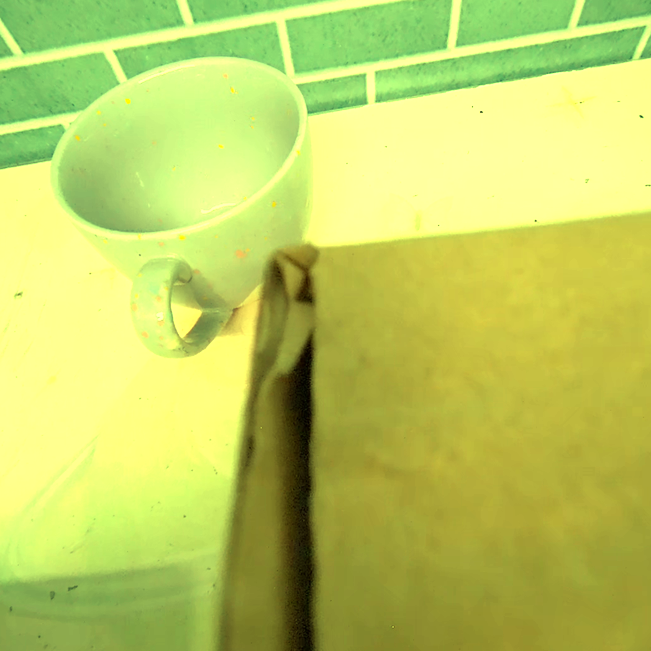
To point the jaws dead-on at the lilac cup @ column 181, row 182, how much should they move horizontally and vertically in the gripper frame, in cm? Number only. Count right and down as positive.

[-9.7, -7.2]

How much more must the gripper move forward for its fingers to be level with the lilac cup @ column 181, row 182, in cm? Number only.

21.5

